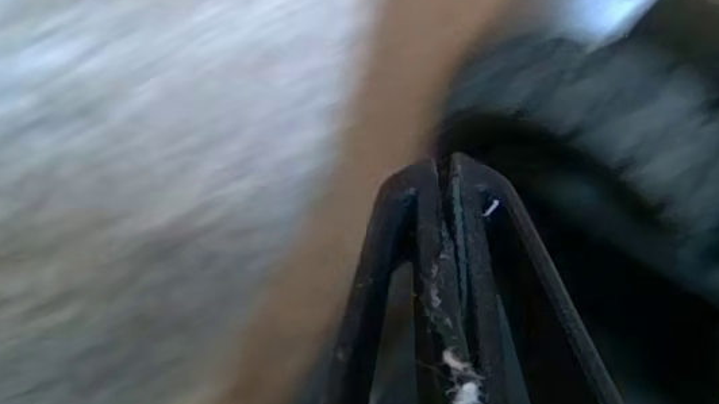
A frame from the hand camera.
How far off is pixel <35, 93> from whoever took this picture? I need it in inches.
Estimated at 7 in.
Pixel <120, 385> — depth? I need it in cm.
Its depth is about 30 cm.
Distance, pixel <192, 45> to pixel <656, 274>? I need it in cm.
22 cm or so.
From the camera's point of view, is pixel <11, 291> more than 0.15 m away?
Yes
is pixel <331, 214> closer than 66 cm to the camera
Yes
